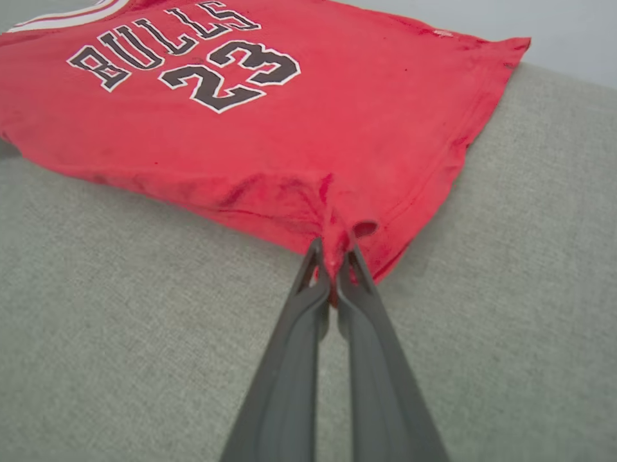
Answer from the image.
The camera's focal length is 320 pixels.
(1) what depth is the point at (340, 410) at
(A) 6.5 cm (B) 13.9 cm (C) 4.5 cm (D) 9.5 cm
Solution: B
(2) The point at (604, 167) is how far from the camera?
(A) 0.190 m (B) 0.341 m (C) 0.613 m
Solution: A
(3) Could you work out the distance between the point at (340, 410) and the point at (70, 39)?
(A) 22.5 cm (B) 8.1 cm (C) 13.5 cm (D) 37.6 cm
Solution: D
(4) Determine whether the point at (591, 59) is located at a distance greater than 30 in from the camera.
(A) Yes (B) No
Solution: B
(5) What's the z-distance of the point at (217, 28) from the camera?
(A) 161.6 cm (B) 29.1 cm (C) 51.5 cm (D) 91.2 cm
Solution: B
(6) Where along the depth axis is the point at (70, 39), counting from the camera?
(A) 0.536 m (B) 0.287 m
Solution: B
